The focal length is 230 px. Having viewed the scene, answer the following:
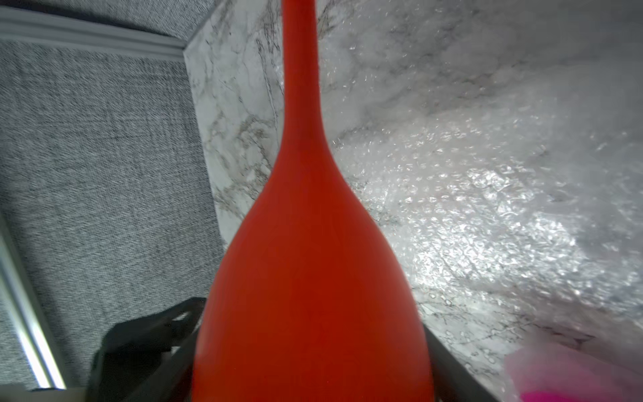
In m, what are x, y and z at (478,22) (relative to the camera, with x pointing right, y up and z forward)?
(0.117, 0.114, 0.158)

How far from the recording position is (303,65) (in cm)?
7.2

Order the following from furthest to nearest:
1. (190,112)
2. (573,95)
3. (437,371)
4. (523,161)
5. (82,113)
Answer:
1. (190,112)
2. (82,113)
3. (523,161)
4. (573,95)
5. (437,371)

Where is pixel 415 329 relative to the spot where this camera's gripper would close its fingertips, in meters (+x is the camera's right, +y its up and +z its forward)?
(0.030, 0.013, -0.028)

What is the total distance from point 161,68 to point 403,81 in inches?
24.91

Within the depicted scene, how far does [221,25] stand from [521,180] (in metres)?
0.478

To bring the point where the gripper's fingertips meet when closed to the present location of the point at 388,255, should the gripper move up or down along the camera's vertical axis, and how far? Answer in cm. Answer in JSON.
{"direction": "up", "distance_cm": 3.3}

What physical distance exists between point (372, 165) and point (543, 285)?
16.0 centimetres

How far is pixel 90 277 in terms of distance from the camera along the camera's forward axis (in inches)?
20.80

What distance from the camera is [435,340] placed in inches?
3.43

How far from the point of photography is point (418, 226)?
0.220 meters

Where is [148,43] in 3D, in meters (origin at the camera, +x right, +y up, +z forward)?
(-0.382, 0.330, 0.520)

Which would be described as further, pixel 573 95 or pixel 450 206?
pixel 450 206

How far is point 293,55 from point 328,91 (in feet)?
0.677

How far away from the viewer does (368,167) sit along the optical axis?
246 millimetres

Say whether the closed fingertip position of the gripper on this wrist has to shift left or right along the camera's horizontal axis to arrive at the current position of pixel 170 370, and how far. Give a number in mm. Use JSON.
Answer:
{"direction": "left", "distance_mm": 48}

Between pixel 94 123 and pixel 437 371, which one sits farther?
pixel 94 123

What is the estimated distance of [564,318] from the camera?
15.9 cm

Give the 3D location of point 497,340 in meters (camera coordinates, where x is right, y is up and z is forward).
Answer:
(0.158, -0.116, 0.192)

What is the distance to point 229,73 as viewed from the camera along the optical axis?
412 millimetres

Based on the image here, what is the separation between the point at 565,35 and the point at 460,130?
2.70 inches

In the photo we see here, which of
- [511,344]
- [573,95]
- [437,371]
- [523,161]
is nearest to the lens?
[437,371]

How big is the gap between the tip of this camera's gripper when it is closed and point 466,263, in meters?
0.167

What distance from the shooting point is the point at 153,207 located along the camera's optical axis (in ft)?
1.966

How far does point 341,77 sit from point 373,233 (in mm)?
221

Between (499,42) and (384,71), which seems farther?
(384,71)

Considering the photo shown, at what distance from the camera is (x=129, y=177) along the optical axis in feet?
1.837
